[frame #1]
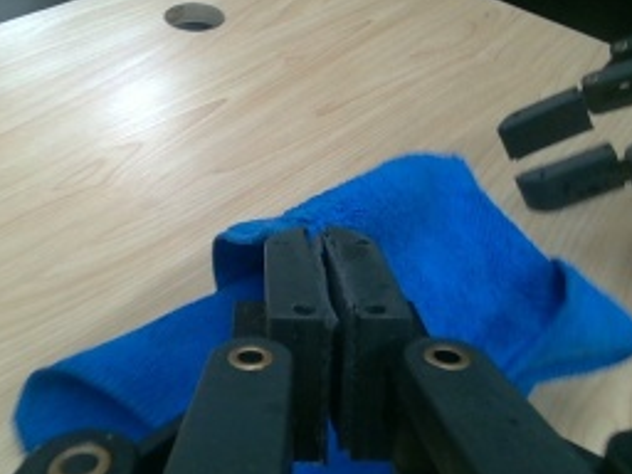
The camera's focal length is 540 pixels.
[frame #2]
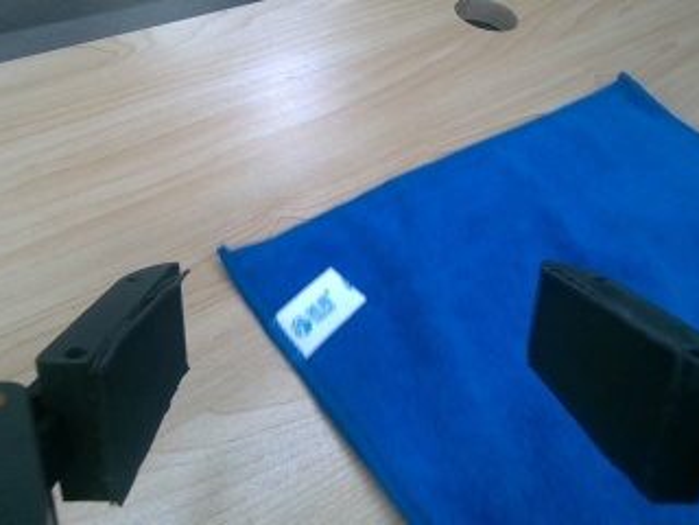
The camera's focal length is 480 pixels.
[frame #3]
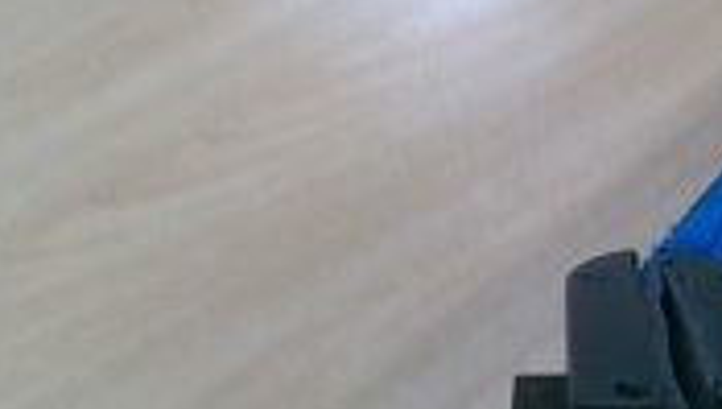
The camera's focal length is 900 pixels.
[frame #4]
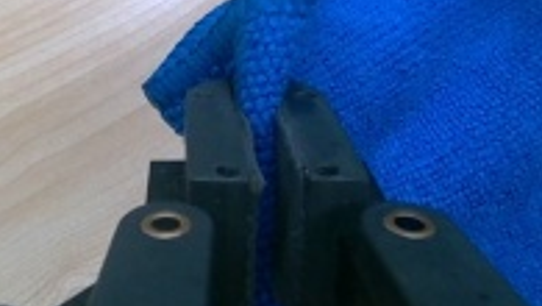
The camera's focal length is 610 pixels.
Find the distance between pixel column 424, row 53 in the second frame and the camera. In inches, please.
12.7
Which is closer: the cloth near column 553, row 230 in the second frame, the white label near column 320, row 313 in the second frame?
white label
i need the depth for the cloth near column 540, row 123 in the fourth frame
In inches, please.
5.6
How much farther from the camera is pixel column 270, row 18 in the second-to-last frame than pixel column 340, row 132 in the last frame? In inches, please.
7.2
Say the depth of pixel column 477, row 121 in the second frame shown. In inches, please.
11.3
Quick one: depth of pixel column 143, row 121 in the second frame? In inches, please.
9.5
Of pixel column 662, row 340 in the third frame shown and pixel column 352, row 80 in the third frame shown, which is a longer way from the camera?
pixel column 352, row 80 in the third frame shown
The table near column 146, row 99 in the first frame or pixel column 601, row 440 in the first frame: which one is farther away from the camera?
table near column 146, row 99 in the first frame
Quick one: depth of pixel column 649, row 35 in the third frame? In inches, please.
9.4
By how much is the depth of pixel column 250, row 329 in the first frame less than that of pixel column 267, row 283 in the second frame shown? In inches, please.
4.2
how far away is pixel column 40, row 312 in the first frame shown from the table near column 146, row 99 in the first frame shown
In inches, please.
6.8
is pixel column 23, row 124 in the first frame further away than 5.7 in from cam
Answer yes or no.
yes
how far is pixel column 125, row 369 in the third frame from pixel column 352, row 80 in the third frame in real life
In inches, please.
3.7
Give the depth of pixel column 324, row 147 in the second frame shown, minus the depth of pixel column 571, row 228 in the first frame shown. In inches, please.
-2.8
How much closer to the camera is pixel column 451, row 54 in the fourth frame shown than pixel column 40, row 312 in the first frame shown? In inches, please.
3.7
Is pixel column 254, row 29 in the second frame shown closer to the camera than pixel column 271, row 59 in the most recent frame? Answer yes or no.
no
